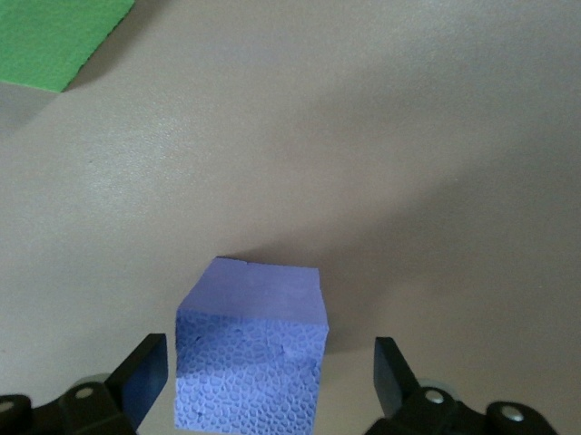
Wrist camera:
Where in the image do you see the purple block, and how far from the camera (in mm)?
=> (x=250, y=362), 140 mm
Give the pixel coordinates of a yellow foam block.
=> I can't tell, because I don't see any yellow foam block.
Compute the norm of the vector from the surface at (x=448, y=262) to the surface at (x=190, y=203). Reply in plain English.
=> The direct distance between the surface at (x=448, y=262) and the surface at (x=190, y=203) works out to 146 mm.
